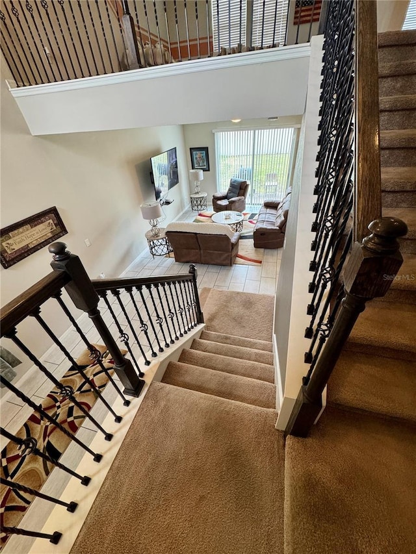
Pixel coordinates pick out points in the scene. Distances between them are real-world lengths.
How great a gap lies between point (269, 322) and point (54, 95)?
3811 millimetres

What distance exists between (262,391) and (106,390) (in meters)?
1.93

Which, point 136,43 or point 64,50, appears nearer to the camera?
point 136,43

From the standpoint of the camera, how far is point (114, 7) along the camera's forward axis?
11.7 ft

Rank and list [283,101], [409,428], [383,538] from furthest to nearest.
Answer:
[283,101] > [409,428] > [383,538]

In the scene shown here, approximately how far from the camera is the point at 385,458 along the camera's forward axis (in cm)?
100

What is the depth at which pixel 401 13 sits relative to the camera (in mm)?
2465

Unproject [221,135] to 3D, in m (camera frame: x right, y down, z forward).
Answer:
(0.42, -4.28, 6.97)

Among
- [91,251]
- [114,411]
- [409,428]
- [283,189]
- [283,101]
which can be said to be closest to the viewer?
[409,428]

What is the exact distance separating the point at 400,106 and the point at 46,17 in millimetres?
4088

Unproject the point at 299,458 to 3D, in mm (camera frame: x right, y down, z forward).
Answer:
(416, 824, 1045)

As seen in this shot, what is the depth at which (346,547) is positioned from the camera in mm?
831

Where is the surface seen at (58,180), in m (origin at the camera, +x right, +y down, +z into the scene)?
(-2.14, -1.37, 3.29)

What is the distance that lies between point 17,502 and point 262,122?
27.0ft

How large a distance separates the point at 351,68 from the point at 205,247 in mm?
3712

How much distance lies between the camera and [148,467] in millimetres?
1119

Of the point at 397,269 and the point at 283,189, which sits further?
the point at 283,189

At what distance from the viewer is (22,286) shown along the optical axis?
2.94 metres

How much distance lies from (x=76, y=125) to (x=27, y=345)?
2.78 metres

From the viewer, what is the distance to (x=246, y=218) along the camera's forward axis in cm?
691

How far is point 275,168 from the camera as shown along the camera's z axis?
709 centimetres

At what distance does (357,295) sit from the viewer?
588 mm
